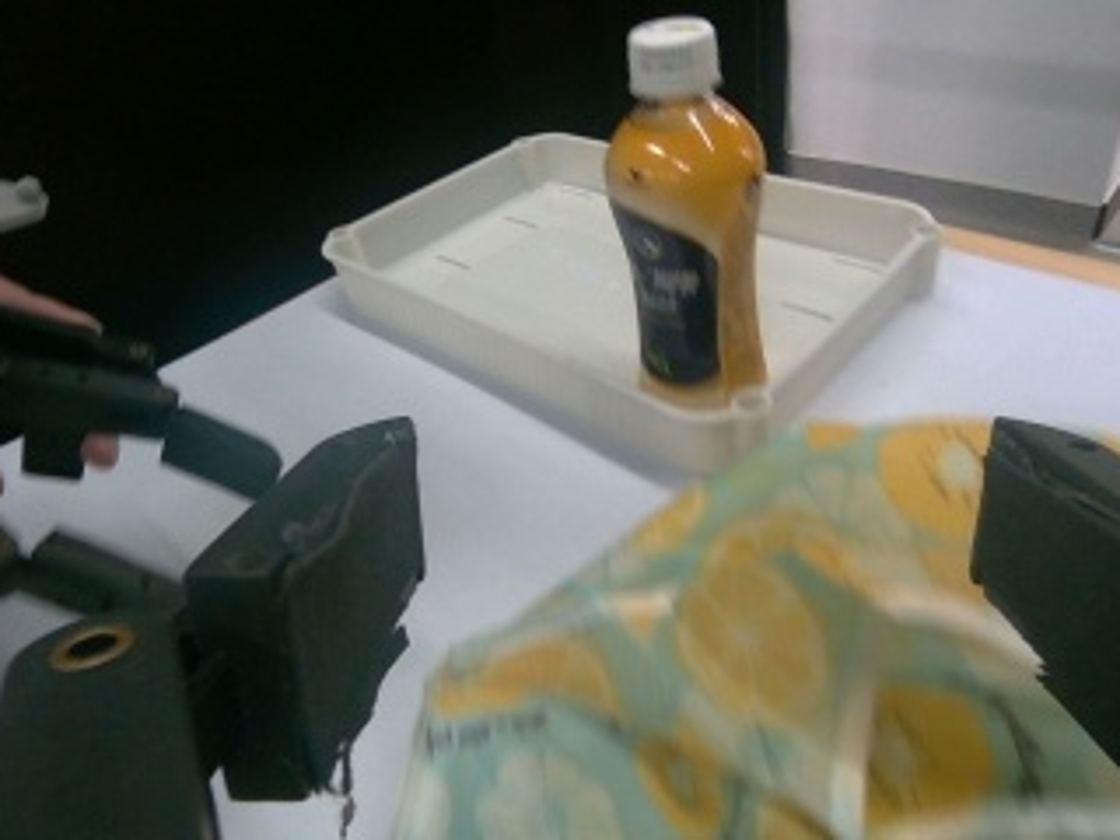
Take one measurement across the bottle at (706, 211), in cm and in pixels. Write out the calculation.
True size ≈ 5.4 cm
Edges: (614, 211), (757, 211)
Size in pixels = 757 - 614 = 143 px
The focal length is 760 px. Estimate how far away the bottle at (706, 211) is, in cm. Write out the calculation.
Distance from the camera = focal length · true size / size in pixels = 760 · 5.4 / 143 = 28.7 cm
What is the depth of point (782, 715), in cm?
19.6
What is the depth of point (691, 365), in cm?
31.9
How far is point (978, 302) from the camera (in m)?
0.40
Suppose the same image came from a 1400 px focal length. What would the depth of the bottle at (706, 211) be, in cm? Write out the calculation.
Distance from the camera = focal length · true size / size in pixels = 1400 · 5.4 / 143 = 52.9 cm
